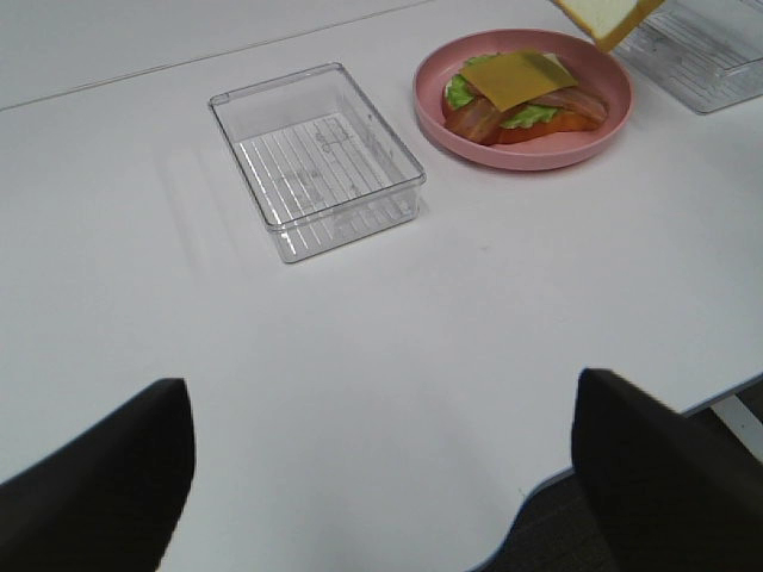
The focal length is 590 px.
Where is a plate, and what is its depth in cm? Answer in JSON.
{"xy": [594, 68], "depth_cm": 59.7}
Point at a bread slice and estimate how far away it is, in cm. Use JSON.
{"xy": [608, 20], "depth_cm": 49.1}
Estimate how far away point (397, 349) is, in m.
0.412
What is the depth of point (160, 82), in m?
0.650
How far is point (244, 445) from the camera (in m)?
0.370
